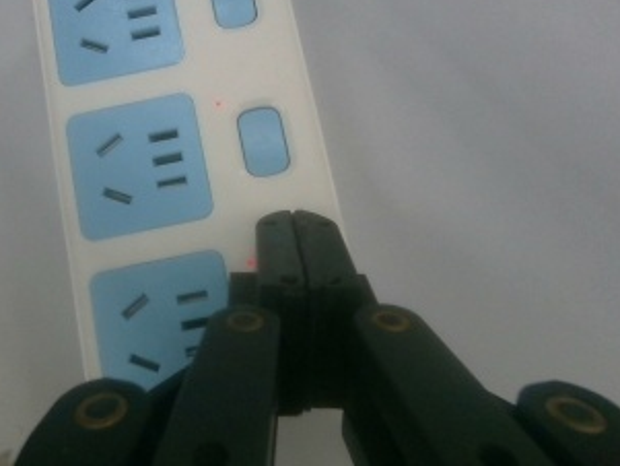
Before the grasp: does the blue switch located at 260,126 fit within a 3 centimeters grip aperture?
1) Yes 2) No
1
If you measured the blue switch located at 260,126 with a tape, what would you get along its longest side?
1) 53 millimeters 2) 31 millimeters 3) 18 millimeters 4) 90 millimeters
3
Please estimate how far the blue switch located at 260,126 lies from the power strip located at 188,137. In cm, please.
1.9 centimeters
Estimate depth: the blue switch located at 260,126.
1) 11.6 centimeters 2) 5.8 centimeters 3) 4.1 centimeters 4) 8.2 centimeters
1
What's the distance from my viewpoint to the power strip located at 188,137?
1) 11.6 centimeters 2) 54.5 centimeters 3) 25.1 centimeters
1
